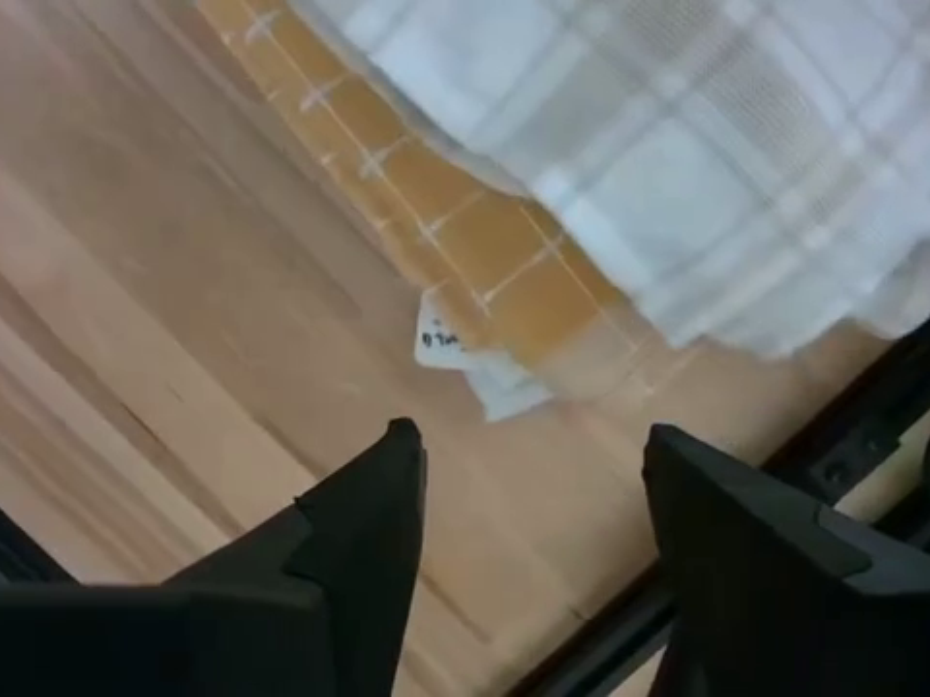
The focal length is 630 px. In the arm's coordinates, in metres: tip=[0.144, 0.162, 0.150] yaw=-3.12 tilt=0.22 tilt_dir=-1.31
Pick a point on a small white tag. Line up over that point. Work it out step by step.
Small white tag: at (442, 347)
Going straight down, the gripper lands at: (541, 341)
Gap right in the picture ≈ -0.040 m
Gap up in the picture ≈ -0.001 m
Picture right, in the arm's axes = (cos(yaw), sin(yaw)) = (cos(-3.12), sin(-3.12)) = (-1.000, -0.022)
Picture up, in the arm's axes = (-sin(yaw), cos(yaw)) = (0.022, -1.000)
Move = gap right × picture right + gap up × picture up = -0.040 × (-1.000, -0.022) + (-0.001) × (0.022, -1.000) = (0.040, 0.002) m
New position = tip + move = (0.144, 0.162) + (0.040, 0.002) = (0.184, 0.164) m
Distance to move = √(0.040² + 0.002²) = 0.040 m
Lined up before the move (within 0.02 m)? 0.040 ≥ 0.02, so no
